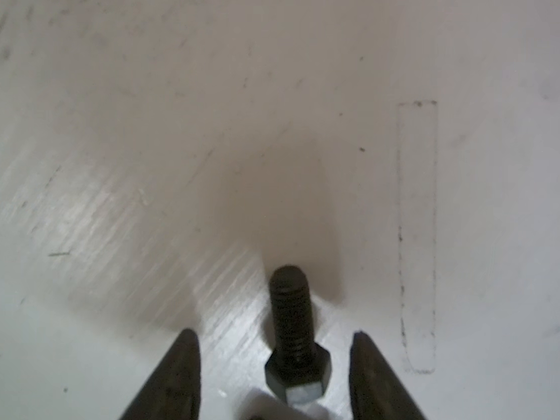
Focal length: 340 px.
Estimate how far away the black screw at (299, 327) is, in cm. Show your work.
Actual span ≈ 3.8 cm
Edge pixels: (296, 406), (302, 270)
Span in the image = √((302 - 296)² + (406 - 270)²) = 136 px
Distance from the camera = focal length × actual span / span in the image = 340 × 3.8 / 136 = 9.5 cm
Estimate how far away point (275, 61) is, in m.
0.087
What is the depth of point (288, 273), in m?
0.096
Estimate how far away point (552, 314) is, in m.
0.119
